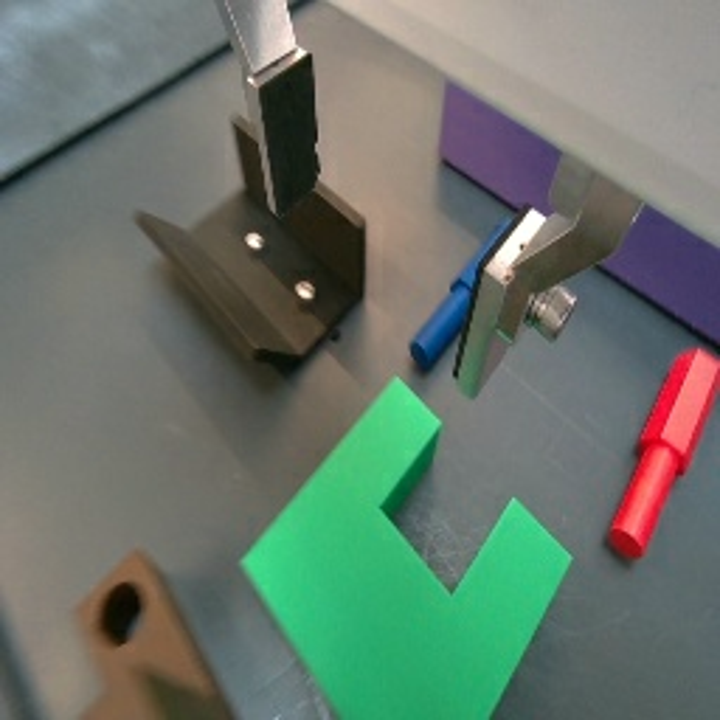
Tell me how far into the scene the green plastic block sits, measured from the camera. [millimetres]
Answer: 171
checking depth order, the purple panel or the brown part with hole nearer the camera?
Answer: brown part with hole
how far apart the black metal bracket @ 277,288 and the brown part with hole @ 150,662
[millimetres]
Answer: 171
